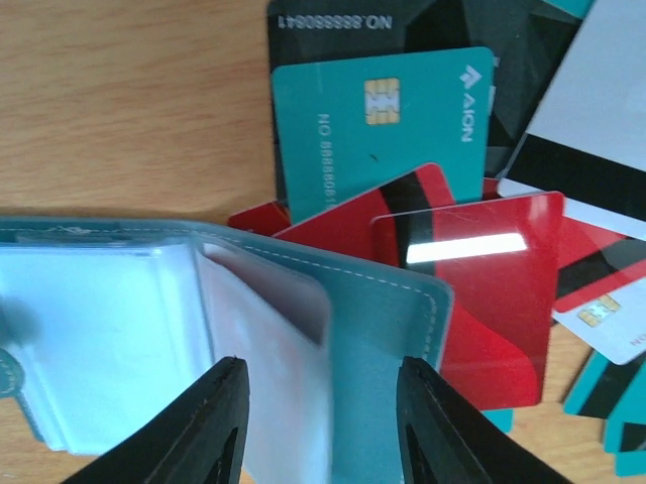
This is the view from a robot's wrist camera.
Question: Up or down in the image: which way must the teal chip card at (x=359, y=121) move to reach the red card at (x=495, y=247)? Return JSON.
Answer: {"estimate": "down"}

Question: Is the gripper's fingertip position short of the teal chip card at (x=359, y=121) after moving 6.6 cm forward? Return JSON.
Answer: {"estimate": false}

Question: quick check: gripper to the left of the red card at (x=495, y=247)? Return JSON.
Answer: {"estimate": true}

Question: left or right: which way does the teal chip card at (x=359, y=121) go to reach the red card at (x=495, y=247)? Return JSON.
Answer: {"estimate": "right"}

